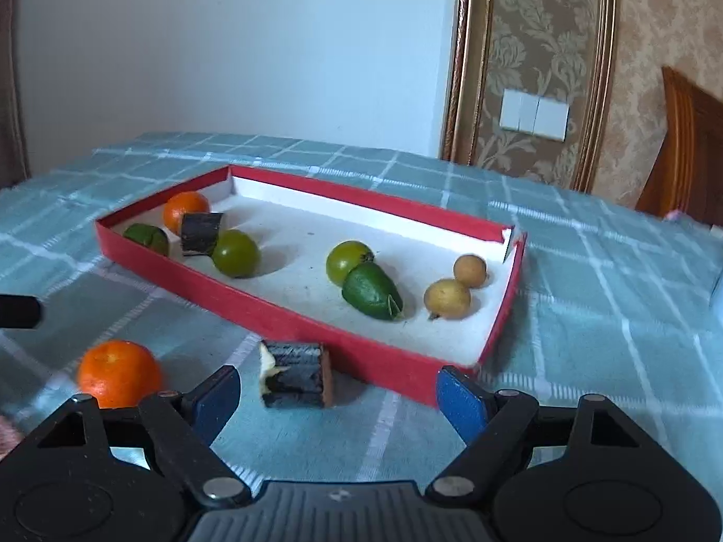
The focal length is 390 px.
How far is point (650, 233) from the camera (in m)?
0.45
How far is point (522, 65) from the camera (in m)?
0.69
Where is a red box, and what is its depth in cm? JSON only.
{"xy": [291, 318], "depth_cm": 20.1}
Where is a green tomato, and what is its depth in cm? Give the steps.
Location: (346, 260)
Edge pixels: (327, 276), (364, 244)
Size in the image = √((364 − 327)² + (276 − 244)²) = 49 px
Physical size ≈ 3.3 cm
Depth = focal length × physical size ÷ size in the image = 390 × 3.3 ÷ 49 = 26.3 cm
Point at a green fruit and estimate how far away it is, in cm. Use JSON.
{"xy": [371, 291], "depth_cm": 24.0}
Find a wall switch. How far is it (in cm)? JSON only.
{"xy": [531, 110], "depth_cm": 73.9}
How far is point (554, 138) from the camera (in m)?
0.77
